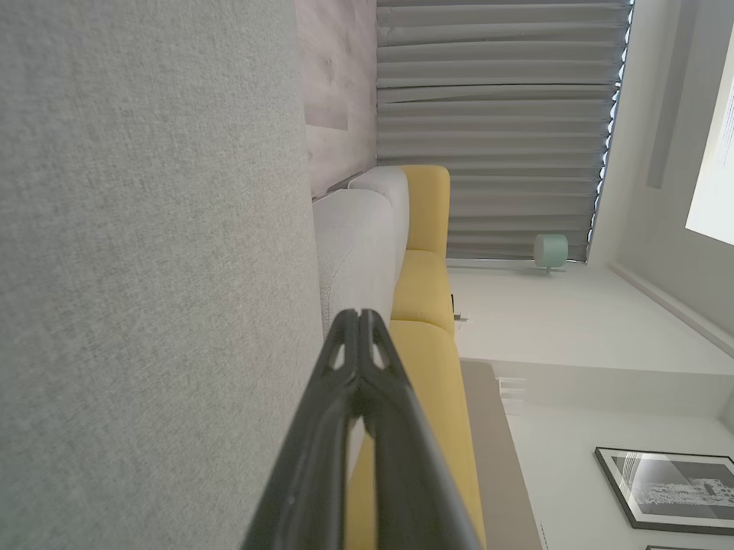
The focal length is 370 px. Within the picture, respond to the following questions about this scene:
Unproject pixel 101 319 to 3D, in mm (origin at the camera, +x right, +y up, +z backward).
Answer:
(-90, -15, -121)

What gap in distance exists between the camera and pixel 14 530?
0.306ft

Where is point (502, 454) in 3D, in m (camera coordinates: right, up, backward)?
(0.514, -0.683, -1.385)

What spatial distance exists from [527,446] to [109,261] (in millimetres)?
1979

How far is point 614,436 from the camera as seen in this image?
69.71 inches

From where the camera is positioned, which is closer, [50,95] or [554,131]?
[50,95]

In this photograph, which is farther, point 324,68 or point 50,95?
point 324,68

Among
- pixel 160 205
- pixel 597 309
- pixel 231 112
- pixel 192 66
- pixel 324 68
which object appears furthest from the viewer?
pixel 597 309

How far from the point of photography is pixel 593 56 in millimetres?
3037

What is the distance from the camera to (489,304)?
266.4cm

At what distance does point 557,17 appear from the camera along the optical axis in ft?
9.801

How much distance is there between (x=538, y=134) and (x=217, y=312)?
365.5 centimetres

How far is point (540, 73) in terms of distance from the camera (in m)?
3.125

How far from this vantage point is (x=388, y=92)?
10.909ft

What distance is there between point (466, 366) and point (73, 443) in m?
1.992

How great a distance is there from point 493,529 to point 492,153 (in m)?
3.016

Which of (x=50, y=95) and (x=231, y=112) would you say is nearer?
(x=50, y=95)

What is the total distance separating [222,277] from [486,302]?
8.770 ft

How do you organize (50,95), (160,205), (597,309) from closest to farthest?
1. (50,95)
2. (160,205)
3. (597,309)

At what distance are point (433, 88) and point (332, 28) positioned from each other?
1.704m

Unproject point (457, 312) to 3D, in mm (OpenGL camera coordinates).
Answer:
(620, -256, -2570)

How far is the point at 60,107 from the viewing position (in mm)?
107

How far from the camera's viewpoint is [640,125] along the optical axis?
3082 mm
